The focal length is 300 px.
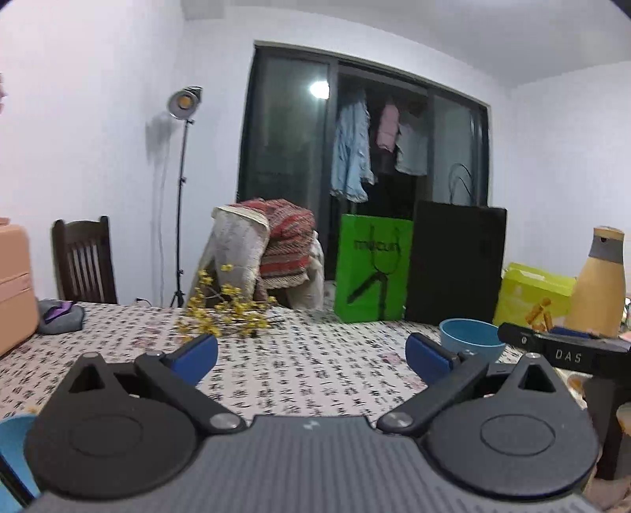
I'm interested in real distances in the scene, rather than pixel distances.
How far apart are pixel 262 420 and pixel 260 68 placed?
253.9 cm

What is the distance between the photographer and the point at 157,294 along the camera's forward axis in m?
1.842

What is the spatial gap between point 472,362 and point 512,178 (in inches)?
134.64

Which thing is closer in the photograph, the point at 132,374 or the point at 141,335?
the point at 132,374

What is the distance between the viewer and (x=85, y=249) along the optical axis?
0.893 m

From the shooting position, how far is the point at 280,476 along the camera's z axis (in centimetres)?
4.4

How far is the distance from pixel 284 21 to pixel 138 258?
7.167ft

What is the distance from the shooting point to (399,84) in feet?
7.757

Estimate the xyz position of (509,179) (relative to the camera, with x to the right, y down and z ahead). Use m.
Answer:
(2.135, -0.898, 2.591)

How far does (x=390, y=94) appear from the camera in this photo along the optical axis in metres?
2.644

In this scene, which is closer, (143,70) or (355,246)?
(355,246)

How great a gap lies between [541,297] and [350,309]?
505 mm

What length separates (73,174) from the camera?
79.2 centimetres

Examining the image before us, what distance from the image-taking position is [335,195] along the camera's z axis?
9.576ft

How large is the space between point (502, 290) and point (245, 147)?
1.949 meters

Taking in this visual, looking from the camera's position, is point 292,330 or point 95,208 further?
point 95,208

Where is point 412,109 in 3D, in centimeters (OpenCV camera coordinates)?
(109.2, -167.6, 280.1)

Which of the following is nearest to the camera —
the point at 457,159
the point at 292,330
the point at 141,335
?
the point at 141,335

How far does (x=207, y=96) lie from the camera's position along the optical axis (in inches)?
72.12

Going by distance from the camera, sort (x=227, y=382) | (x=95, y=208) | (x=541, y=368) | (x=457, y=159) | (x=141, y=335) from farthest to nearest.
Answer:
(x=457, y=159) > (x=95, y=208) > (x=141, y=335) > (x=227, y=382) > (x=541, y=368)

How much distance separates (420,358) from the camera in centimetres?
12.3

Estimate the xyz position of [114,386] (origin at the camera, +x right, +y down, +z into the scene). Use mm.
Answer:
(-58, 36, 66)

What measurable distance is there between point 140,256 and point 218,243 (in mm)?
790
